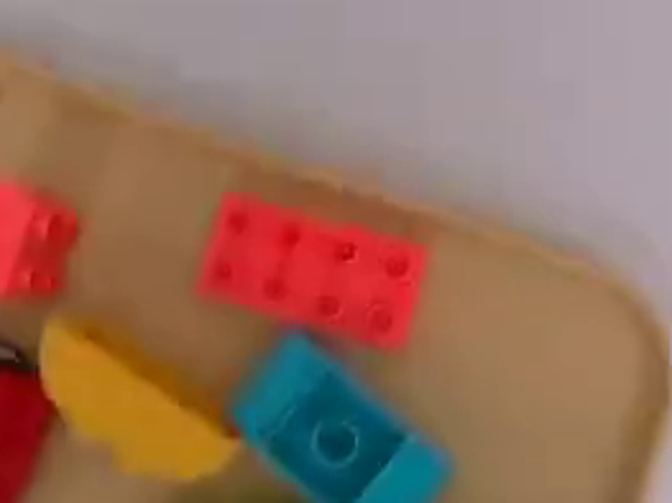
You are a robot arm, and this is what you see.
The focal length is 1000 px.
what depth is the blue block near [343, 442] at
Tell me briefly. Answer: The blue block near [343, 442] is at a depth of 28.8 centimetres.
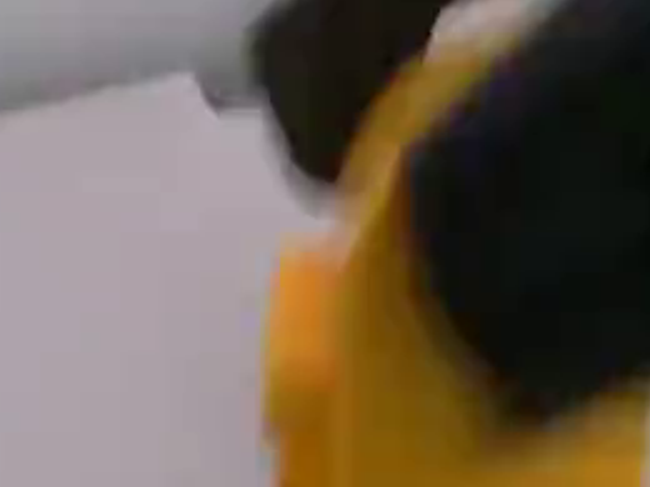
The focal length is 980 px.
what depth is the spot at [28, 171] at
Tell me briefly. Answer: The spot at [28, 171] is at a depth of 37.3 centimetres.
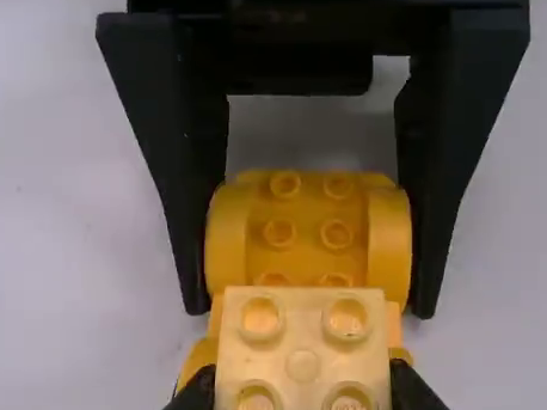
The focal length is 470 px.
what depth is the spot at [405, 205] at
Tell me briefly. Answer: The spot at [405, 205] is at a depth of 12.2 centimetres.
